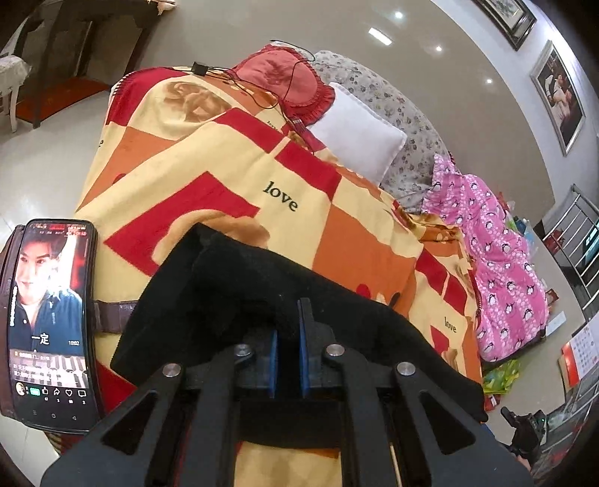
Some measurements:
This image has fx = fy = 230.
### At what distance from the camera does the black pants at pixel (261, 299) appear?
122 mm

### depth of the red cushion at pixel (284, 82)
729 mm

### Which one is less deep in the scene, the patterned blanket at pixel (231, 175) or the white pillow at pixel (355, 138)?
the patterned blanket

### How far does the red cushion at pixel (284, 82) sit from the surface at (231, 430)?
960 mm

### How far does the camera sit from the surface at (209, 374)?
64 mm

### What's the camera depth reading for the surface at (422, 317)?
363 mm

